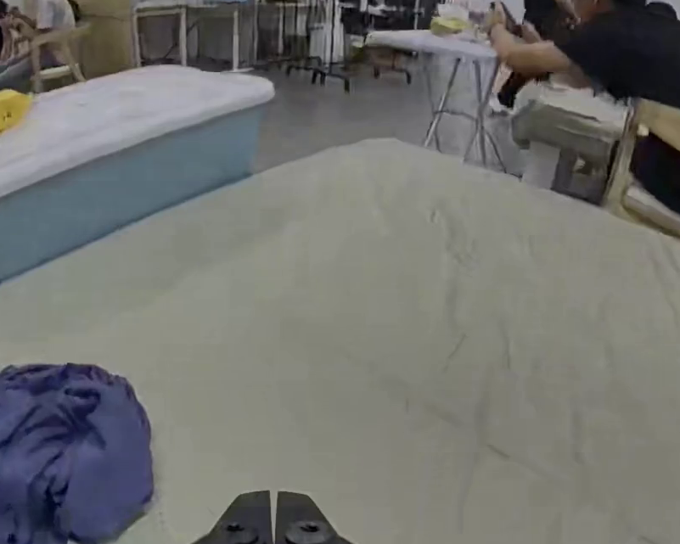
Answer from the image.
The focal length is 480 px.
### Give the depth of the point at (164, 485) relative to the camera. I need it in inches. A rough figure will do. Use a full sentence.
From the viewpoint of this photo, the point at (164, 485) is 13 in away.

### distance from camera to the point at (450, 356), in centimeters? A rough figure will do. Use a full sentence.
The point at (450, 356) is at a depth of 49 cm.

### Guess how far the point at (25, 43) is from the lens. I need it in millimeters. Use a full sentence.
From the lens, the point at (25, 43) is about 2267 mm away.

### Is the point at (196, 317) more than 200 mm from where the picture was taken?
yes

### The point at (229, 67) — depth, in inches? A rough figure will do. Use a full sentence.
The camera sees the point at (229, 67) at a depth of 181 in.

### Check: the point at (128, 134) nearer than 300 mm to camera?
no

